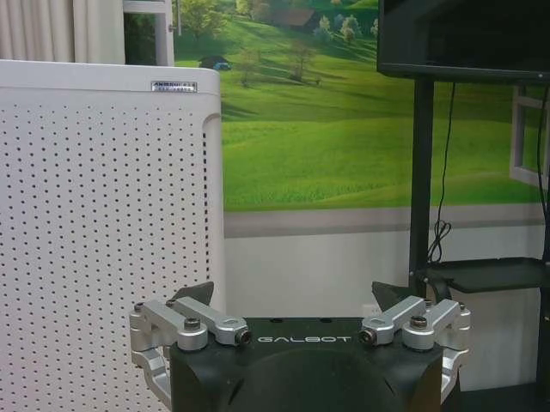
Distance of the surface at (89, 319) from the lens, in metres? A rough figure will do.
0.55 metres
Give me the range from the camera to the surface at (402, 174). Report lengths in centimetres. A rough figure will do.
117 centimetres
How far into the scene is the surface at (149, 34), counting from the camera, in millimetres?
1014 millimetres
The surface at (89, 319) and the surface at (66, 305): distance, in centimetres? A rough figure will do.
4 centimetres
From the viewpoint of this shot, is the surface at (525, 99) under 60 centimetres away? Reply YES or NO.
NO
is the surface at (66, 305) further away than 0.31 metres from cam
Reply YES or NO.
YES
